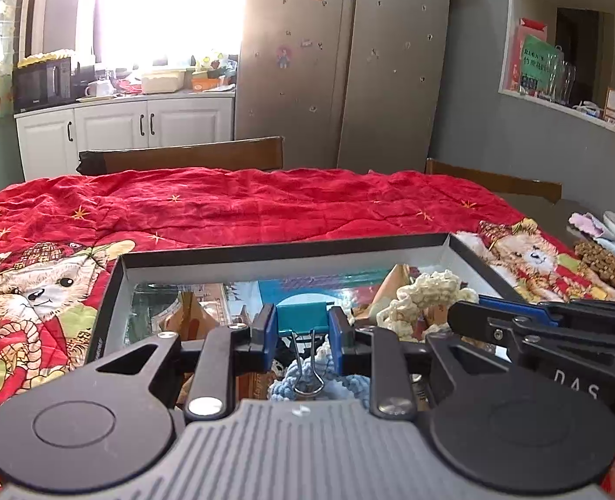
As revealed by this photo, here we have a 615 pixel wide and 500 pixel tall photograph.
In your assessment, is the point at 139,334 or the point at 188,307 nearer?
the point at 188,307

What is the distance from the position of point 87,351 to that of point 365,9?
1434 millimetres

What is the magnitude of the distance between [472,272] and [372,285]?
0.346 feet

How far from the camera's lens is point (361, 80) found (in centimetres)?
122.9

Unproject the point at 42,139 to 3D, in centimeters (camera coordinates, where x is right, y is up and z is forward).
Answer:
(-151.2, 60.5, 130.8)

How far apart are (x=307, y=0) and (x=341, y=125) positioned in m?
0.565

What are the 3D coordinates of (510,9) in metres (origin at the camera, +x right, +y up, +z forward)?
(0.827, 0.945, 0.835)

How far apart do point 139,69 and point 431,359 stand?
86.16 inches

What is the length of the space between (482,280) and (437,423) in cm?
26.7

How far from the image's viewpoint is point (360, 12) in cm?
106.2

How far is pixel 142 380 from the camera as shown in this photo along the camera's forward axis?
0.217 ft

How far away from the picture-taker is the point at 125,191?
16.12 inches

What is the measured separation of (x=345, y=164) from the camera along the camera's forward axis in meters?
1.404

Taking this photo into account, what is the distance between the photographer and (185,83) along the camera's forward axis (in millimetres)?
1516

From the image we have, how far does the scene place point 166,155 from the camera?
0.632 m

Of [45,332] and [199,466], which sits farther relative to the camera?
[45,332]

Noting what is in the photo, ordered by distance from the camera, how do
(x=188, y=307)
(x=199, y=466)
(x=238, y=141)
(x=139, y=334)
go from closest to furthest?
1. (x=199, y=466)
2. (x=188, y=307)
3. (x=139, y=334)
4. (x=238, y=141)

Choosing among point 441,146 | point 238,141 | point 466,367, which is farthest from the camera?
point 441,146

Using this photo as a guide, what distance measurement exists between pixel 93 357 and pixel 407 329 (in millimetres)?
185

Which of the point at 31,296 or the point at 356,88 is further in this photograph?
the point at 356,88

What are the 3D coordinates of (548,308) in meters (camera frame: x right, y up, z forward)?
(0.135, -0.035, 0.143)

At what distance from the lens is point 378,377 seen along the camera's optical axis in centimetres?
7.4

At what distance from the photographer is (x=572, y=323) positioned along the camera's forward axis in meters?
0.133
